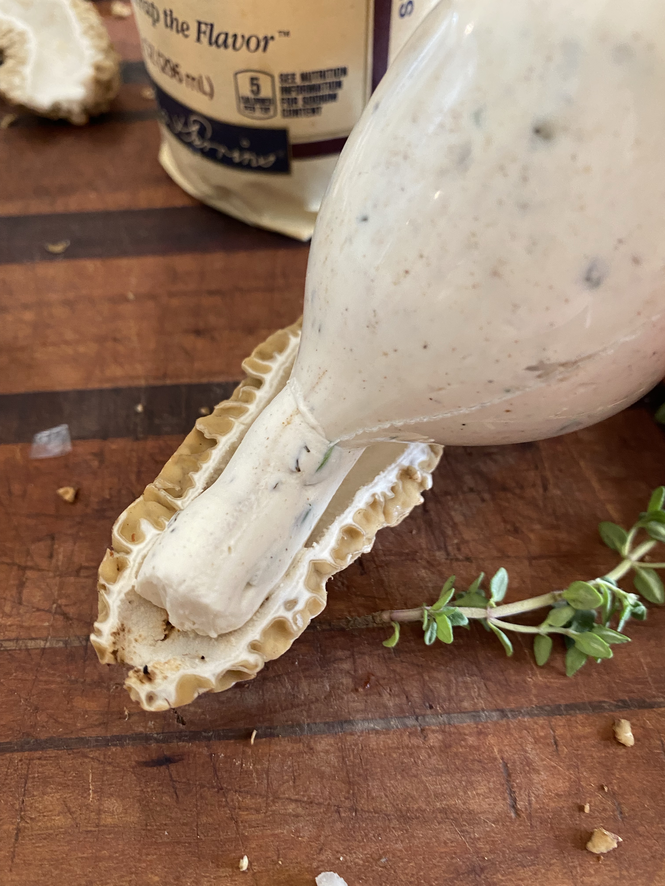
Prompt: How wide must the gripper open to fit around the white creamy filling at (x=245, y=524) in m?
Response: 0.018 meters.

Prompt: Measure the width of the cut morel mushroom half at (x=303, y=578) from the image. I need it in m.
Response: 0.036 meters.

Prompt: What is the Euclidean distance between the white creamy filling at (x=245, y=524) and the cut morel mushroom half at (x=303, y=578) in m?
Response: 0.016 meters.

